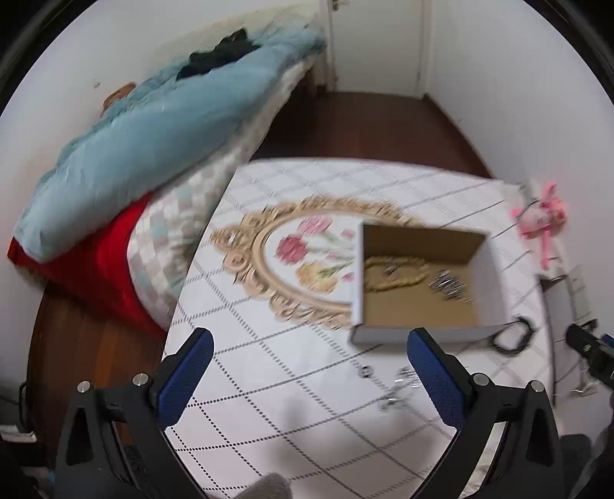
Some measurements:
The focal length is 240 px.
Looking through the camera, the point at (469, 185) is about 38.1 cm away.
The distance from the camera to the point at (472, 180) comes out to 38.8 cm.
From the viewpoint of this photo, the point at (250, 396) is 22.8 cm away.
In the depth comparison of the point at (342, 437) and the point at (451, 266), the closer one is the point at (342, 437).
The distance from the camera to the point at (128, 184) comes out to 30.5 cm.
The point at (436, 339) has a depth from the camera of 21.7 cm.
